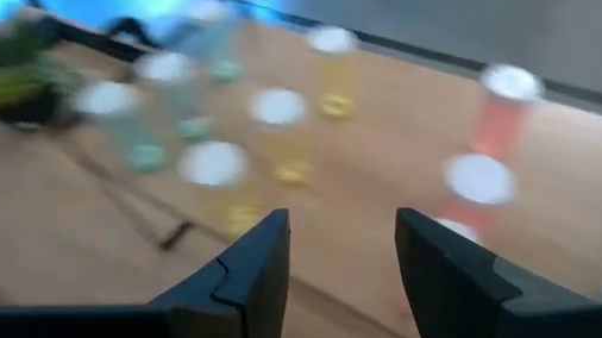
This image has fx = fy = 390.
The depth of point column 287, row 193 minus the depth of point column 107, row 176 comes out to -22.2cm.
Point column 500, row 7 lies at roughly 207.2cm from the camera.
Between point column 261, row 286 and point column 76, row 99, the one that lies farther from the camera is point column 76, row 99.
